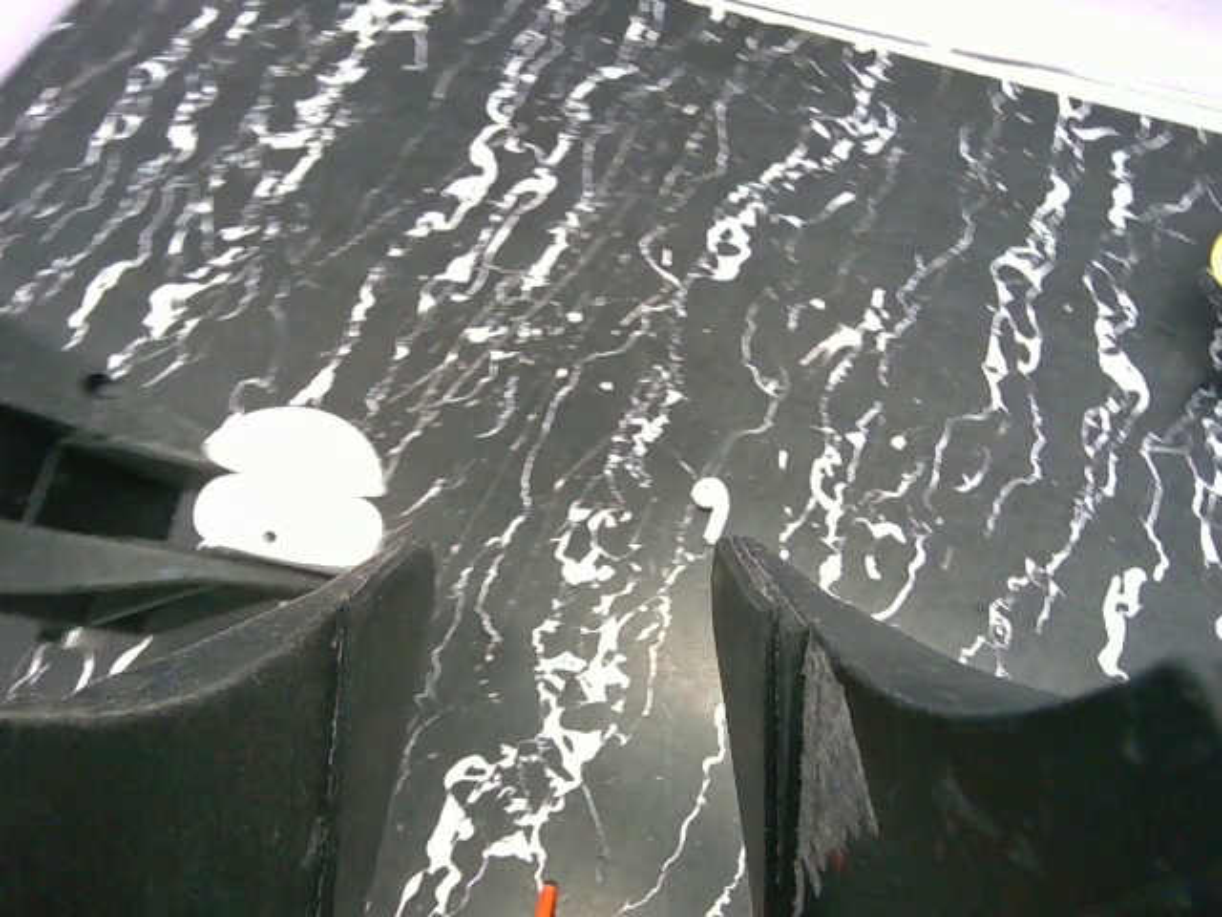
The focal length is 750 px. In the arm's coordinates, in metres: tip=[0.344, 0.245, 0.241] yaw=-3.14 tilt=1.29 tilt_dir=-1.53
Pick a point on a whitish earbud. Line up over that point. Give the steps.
Whitish earbud: at (711, 499)
Going straight down, the gripper lands at: (656, 689)
Offset right in the picture ≈ 0.031 m
Offset up in the picture ≈ 0.091 m
Picture right, in the arm's axes = (cos(yaw), sin(yaw)) = (cos(-3.14), sin(-3.14)) = (-1.000, -0.002)
Picture up, in the arm's axes = (-sin(yaw), cos(yaw)) = (0.002, -1.000)
Move = offset right · picture right + offset up · picture up = 0.031 · (-1.000, -0.002) + 0.091 · (0.002, -1.000) = (-0.031, -0.091) m
Target = tip + move = (0.344, 0.245) + (-0.031, -0.091) = (0.313, 0.154) m
Length of the move = √((-0.031)² + (-0.091)²) = 0.096 m
Already lined up (within 0.02 m)? 0.096 ≥ 0.02, so no
